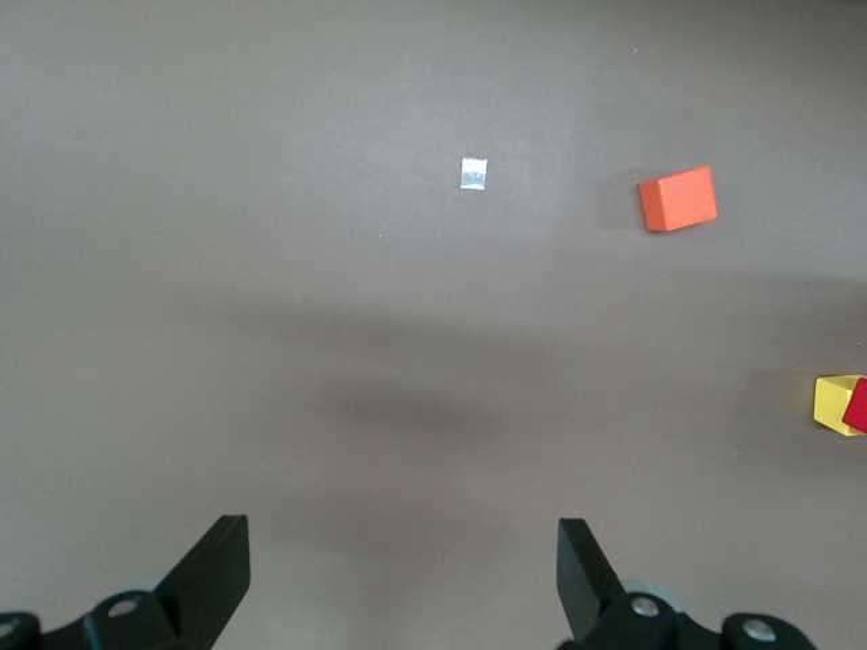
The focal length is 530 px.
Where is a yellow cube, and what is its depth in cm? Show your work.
Location: (832, 389)
Edges: (838, 431), (839, 375)
Size in the image = √((839 - 838)² + (431 - 375)²) = 56 px
Real size ≈ 5.9 cm
Depth = focal length × real size / size in the image = 530 × 5.9 / 56 = 55.8 cm
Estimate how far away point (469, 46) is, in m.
0.51
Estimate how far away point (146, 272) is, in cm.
54.8
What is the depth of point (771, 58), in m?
0.51
